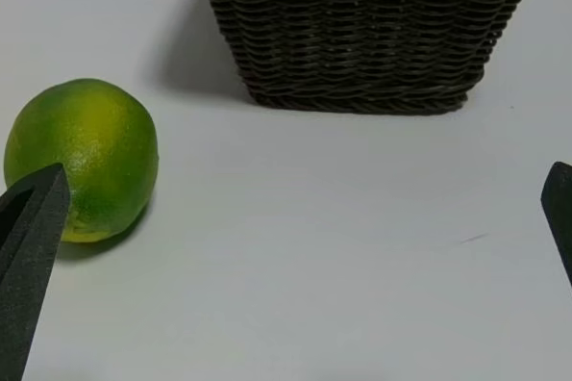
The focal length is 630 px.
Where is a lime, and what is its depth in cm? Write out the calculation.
Pixel: (83, 159)
Endpoints: (28, 101), (143, 212)
Size in pixels = √((143 − 28)² + (212 − 101)²) = 160 px
Real size ≈ 6.7 cm
Depth = focal length × real size ÷ size in pixels = 630 × 6.7 ÷ 160 = 26.4 cm
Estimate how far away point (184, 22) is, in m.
0.484
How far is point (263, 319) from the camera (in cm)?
25.0
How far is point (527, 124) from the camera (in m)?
0.371
